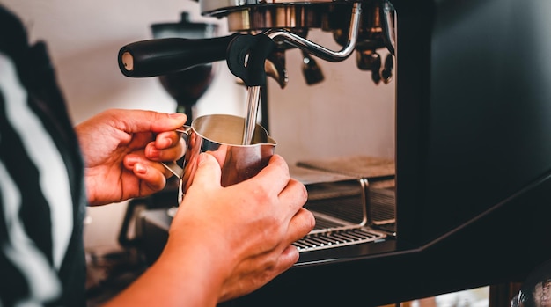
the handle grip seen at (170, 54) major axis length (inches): 4.7
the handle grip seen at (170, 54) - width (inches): 1.3
